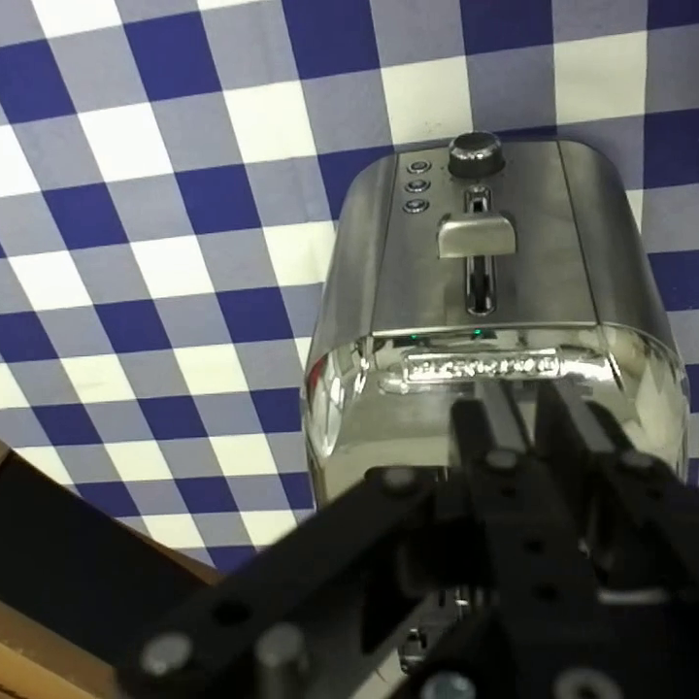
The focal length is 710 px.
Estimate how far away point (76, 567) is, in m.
0.783
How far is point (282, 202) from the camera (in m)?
0.414
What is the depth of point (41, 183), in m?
0.426
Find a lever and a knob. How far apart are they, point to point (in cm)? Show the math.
Lever: pixel (476, 237), depth ≈ 25.3 cm
Knob: pixel (476, 160), depth ≈ 32.3 cm
Difference in the image plane ≈ 4.7 cm
Depth difference = 32.3 - 25.3 = 7.0 cm
Total distance = √(difference in the image plane² + depth difference²) = √(4.7² + 7.0²) = 8.4 cm
